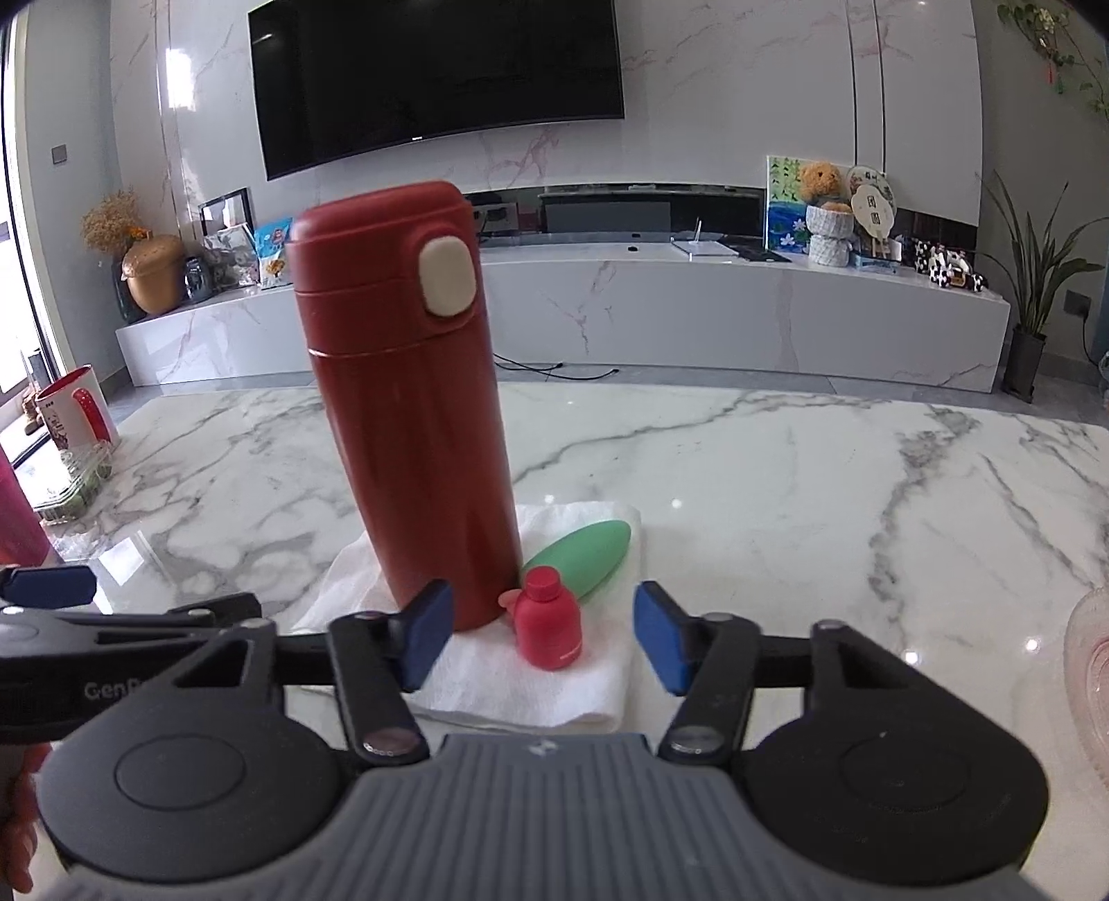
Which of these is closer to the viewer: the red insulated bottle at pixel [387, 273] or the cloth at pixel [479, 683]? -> the red insulated bottle
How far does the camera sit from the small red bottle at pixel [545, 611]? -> 19.0cm
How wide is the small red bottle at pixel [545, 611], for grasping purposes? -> 2.6cm
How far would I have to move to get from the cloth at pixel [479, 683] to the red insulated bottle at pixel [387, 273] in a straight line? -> 15.5cm
